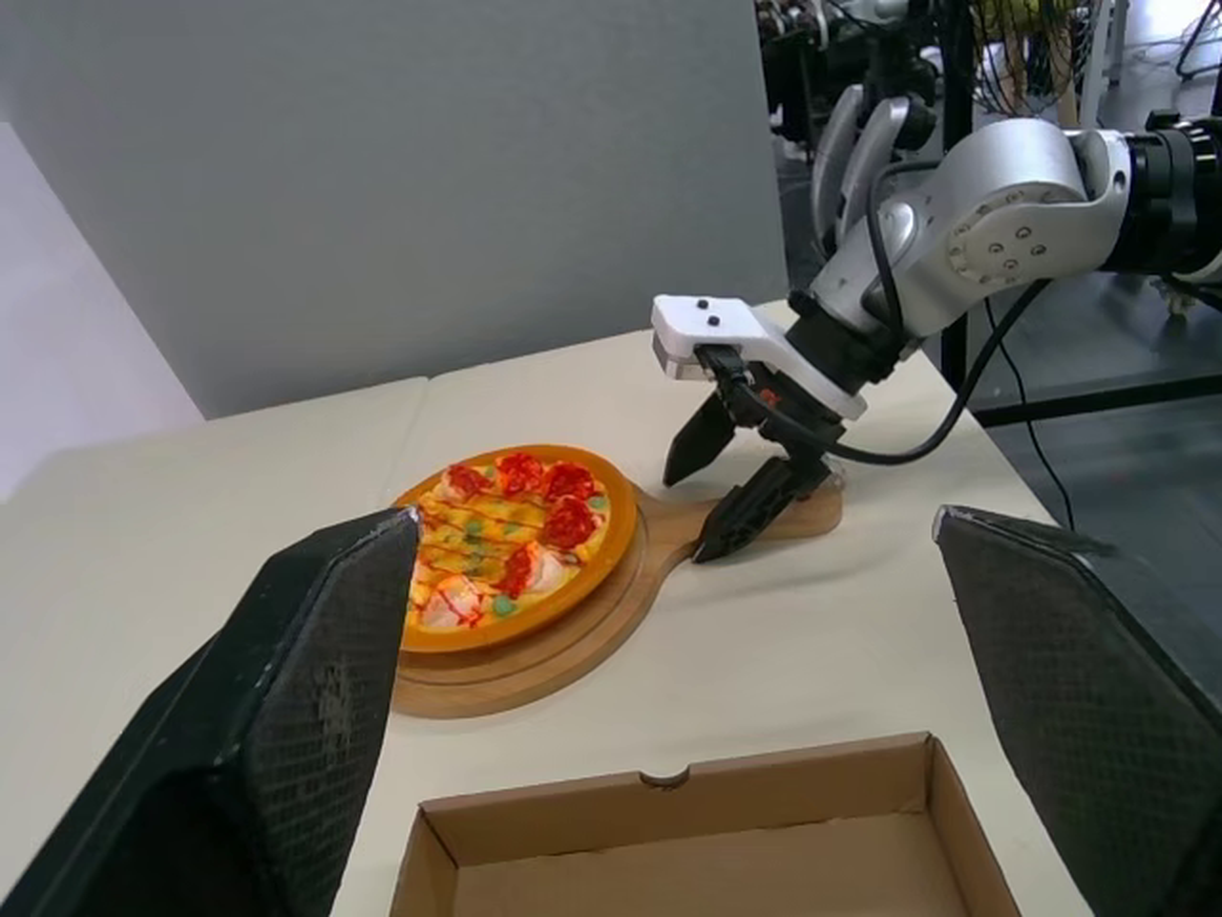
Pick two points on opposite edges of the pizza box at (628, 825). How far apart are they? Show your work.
Actual size ≈ 19.8 cm
Endpoints: (415, 825), (978, 825)
Apparent size = 978 - 415 = 563 px
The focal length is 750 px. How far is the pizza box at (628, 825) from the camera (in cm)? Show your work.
Distance from the camera = focal length * actual size / apparent size = 750 * 19.8 / 563 = 26.4 cm
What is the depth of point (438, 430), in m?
0.633
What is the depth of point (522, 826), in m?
0.284
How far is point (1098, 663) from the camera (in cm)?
6.9
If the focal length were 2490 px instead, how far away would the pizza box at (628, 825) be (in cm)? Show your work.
Distance from the camera = focal length * actual size / apparent size = 2490 * 19.8 / 563 = 87.6 cm
